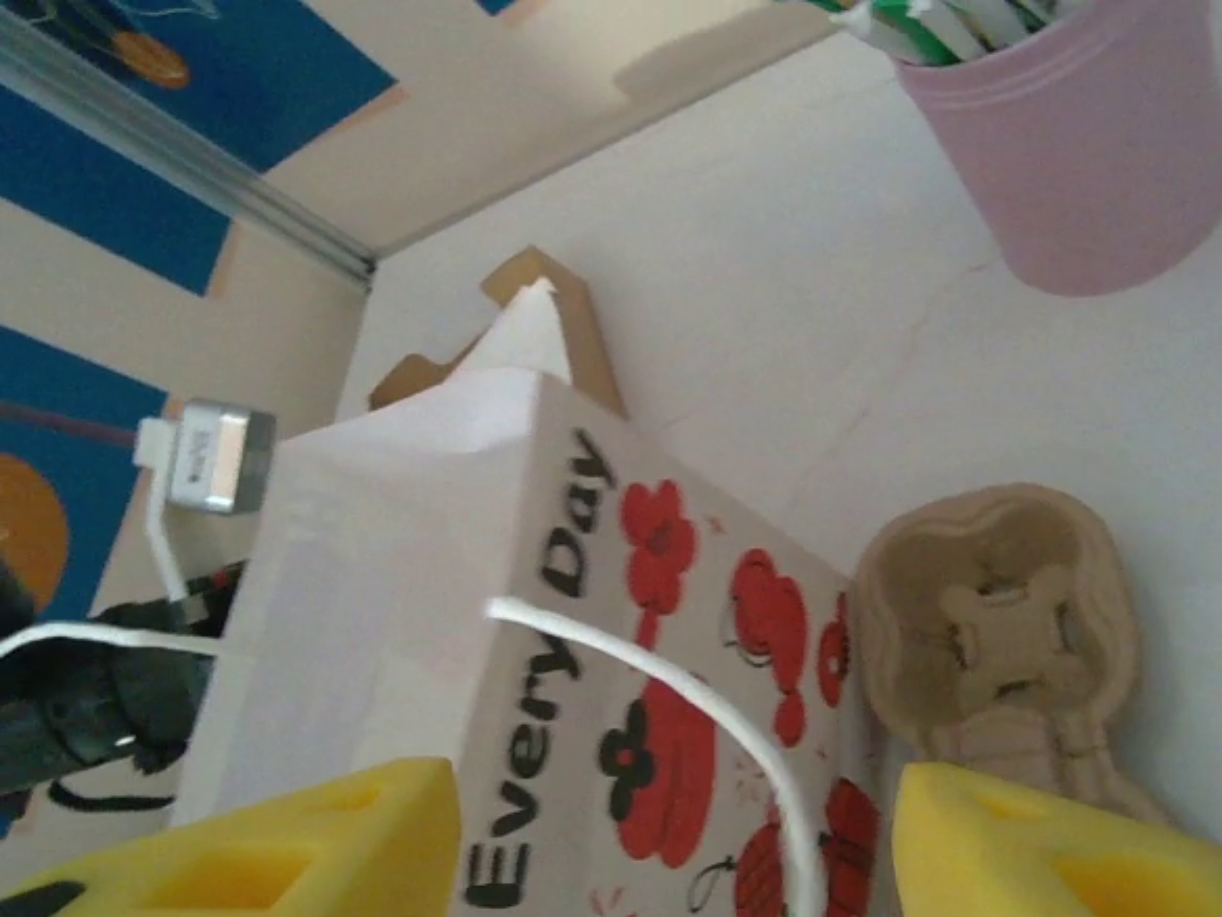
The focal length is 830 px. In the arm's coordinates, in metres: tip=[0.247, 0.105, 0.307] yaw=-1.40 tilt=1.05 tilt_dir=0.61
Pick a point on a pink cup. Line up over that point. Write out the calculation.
Pink cup: at (1078, 147)
Where the gripper would land: (1140, 862)
Offset right in the picture ≈ 0.048 m, ignoring height (the point only appears left of the landing spot because of the viewpoint)
Offset up in the picture ≈ 0.250 m
Picture right, in the arm's axes = (cos(yaw), sin(yaw)) = (cos(-1.40), sin(-1.40)) = (0.170, -0.985)
Picture up, in the arm's axes = (-sin(yaw), cos(yaw)) = (0.985, 0.170)
Move = offset right · picture right + offset up · picture up = 0.048 · (0.170, -0.985) + 0.250 · (0.985, 0.170) = (0.254, -0.005) m
Target = tip + move = (0.247, 0.105) + (0.254, -0.005) = (0.501, 0.100) m
Distance to move = √(0.254² + (-0.005)²) = 0.254 m
Lined up before moving (within 0.02 m)? 0.254 ≥ 0.02, so no
